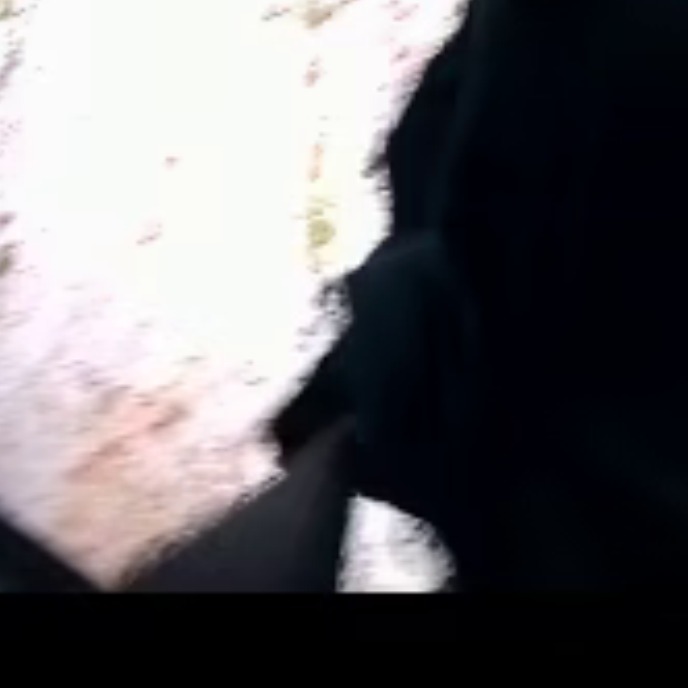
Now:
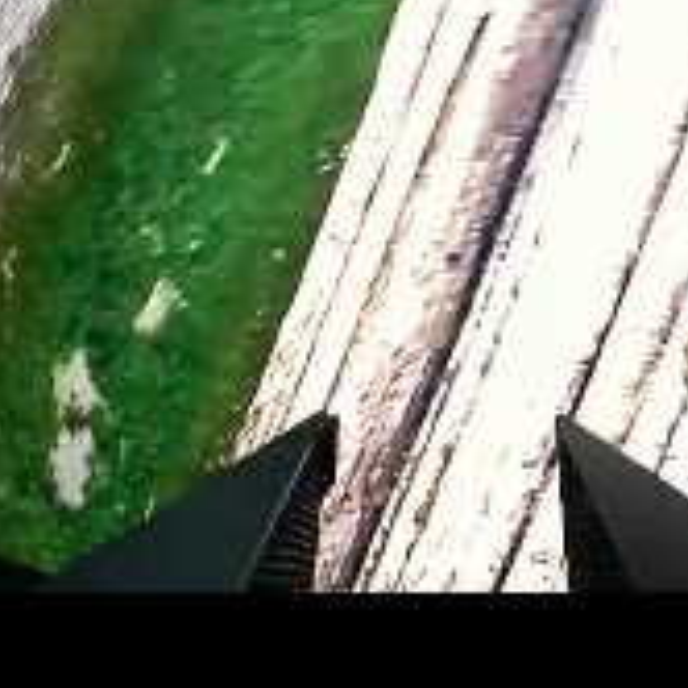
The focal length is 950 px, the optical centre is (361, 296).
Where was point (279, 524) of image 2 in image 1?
on the gripper
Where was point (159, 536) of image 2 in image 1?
on the gripper
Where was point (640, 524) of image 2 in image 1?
on the gripper
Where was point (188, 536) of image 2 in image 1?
on the gripper
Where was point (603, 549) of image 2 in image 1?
on the gripper
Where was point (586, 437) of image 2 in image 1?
on the gripper
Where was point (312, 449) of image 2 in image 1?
on the gripper
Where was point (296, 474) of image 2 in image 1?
on the gripper
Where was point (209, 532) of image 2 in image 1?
on the gripper
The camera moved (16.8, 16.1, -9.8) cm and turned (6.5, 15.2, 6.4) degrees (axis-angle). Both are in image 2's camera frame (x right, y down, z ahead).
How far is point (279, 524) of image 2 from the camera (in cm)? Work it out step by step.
Match in image 1: it moves with the camera, so can't triangulate
Depth ≈ 12.9 cm
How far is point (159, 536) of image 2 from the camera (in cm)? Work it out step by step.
Match in image 1: it moves with the camera, so can't triangulate
Depth ≈ 11.5 cm
